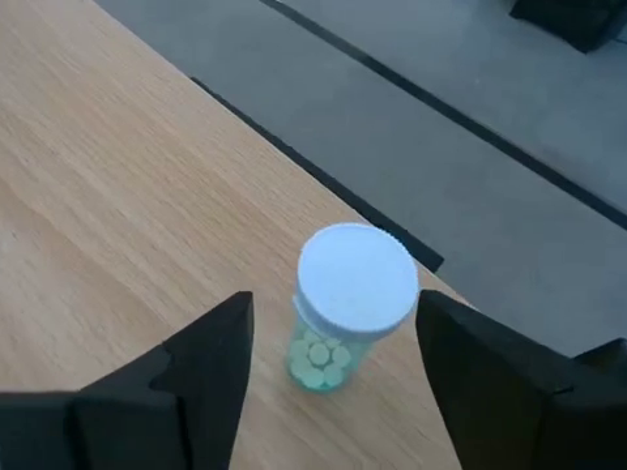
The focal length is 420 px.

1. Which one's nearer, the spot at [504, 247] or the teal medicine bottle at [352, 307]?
the teal medicine bottle at [352, 307]
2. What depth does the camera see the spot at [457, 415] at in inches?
3.4 inches
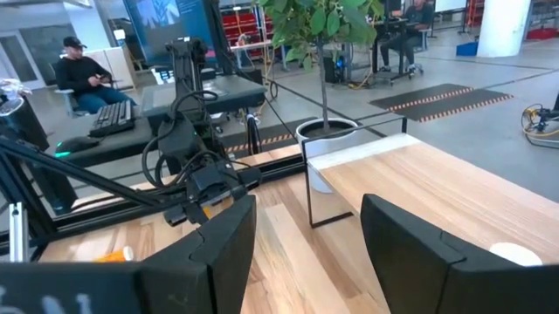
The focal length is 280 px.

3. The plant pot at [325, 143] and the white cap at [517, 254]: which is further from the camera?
the plant pot
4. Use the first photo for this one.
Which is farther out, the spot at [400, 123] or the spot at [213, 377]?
the spot at [400, 123]
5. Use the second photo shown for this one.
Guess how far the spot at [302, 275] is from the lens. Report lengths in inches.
17.6 inches
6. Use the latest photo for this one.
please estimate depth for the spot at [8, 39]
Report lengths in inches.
162.6 inches
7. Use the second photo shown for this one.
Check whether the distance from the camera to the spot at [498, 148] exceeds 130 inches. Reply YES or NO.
NO
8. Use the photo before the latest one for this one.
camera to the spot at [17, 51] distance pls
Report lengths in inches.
8.1 inches
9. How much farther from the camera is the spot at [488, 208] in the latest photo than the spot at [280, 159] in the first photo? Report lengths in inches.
5.0 inches
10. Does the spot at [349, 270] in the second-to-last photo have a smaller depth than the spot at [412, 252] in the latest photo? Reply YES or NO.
NO
